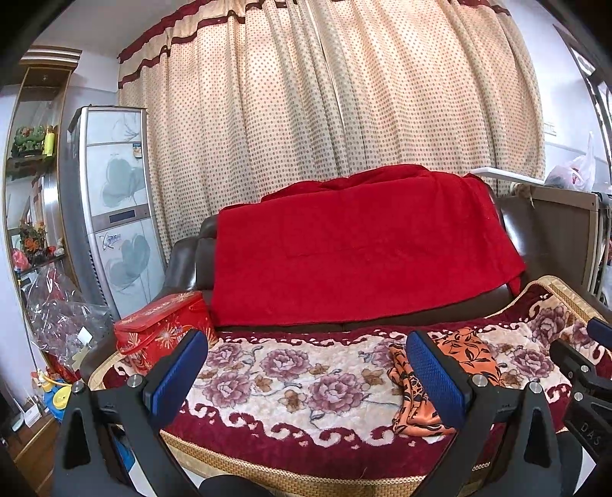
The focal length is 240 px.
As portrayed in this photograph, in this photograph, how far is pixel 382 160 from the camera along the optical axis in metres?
0.98

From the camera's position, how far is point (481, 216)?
661mm

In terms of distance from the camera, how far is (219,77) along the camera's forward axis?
0.96m

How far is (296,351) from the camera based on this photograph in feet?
2.17

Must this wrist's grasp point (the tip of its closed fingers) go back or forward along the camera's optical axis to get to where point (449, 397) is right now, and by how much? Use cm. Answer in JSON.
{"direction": "back", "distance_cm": 6.4}

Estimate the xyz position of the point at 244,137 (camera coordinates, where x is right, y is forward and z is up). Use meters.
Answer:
(-0.321, 1.076, 0.654)

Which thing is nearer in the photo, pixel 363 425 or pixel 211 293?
pixel 363 425

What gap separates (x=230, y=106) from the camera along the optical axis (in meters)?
1.02

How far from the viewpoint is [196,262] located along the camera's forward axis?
3.537 ft

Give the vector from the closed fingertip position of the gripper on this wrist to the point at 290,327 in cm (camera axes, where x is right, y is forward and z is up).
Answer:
(-5.2, 67.3, -19.7)

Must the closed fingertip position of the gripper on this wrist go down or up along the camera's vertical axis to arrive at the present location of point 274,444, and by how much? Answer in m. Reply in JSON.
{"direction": "down", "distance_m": 0.323}

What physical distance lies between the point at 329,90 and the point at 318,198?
565 millimetres

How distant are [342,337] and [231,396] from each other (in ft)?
1.24

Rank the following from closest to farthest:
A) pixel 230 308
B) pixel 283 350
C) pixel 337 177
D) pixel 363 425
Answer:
pixel 363 425, pixel 283 350, pixel 230 308, pixel 337 177

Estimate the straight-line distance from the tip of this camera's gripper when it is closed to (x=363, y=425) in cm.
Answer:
38.1

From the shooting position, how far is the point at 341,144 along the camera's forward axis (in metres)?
0.98

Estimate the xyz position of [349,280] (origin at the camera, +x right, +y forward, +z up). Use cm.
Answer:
(15.0, 79.6, -6.4)

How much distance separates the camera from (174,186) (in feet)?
3.98

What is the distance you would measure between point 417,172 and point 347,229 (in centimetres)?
43.4

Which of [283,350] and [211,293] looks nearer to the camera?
[283,350]

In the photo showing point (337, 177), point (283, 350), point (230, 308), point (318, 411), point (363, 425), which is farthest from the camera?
point (337, 177)

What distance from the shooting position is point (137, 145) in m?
1.04

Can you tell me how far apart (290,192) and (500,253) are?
92.9 centimetres

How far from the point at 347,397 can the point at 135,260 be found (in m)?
1.31

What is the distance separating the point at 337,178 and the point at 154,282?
3.978 ft

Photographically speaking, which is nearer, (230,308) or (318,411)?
(318,411)

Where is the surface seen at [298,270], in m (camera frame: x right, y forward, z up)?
(-0.028, 0.865, -0.029)
